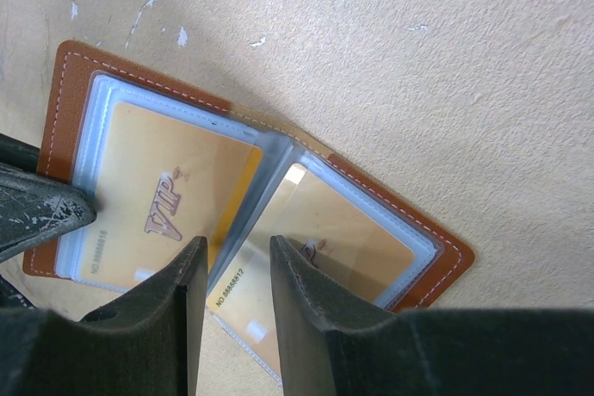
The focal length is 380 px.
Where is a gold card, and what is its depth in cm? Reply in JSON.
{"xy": [178, 169], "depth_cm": 13.8}
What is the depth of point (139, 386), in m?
0.058
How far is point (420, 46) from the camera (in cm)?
11.2
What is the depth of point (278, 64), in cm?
13.7
